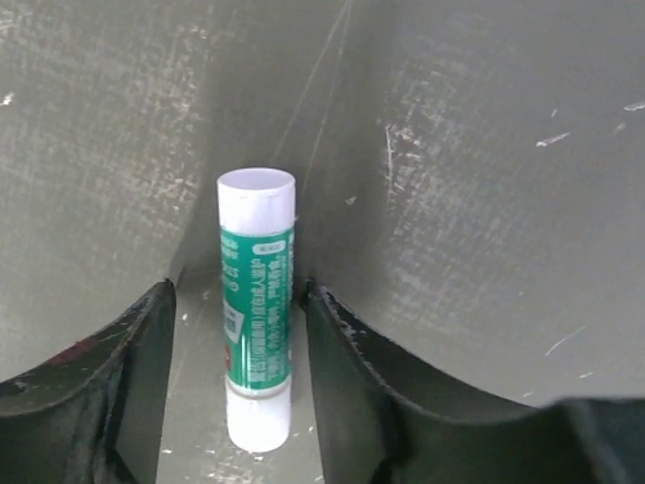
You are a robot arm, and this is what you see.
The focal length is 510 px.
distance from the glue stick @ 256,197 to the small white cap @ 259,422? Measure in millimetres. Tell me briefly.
roughly 70 millimeters
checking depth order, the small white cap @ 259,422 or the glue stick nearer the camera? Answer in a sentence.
The glue stick is the nearer one.
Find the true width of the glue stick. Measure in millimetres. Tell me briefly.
17 millimeters or so.
